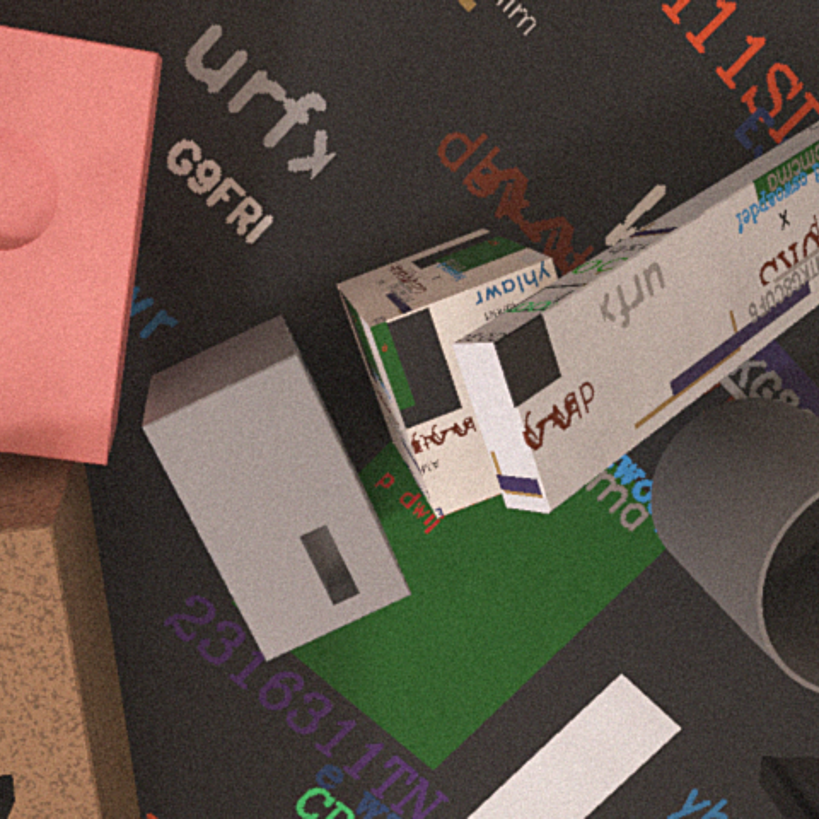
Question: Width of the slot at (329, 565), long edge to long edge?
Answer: 8 mm

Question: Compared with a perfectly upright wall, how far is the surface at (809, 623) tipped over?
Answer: 2°

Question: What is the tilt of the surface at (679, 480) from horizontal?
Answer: 88°

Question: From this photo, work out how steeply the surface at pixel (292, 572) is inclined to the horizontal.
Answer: 0°

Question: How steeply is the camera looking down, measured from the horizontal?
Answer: 71°

